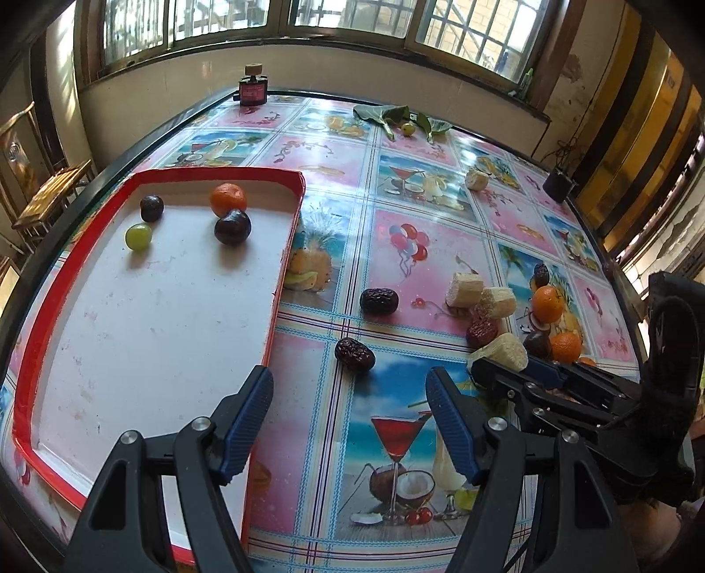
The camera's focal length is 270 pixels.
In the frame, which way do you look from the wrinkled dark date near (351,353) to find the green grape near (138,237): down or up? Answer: up
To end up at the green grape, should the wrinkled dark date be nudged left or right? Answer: left
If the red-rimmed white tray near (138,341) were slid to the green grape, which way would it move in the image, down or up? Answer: up
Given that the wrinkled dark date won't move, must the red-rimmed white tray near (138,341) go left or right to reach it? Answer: right
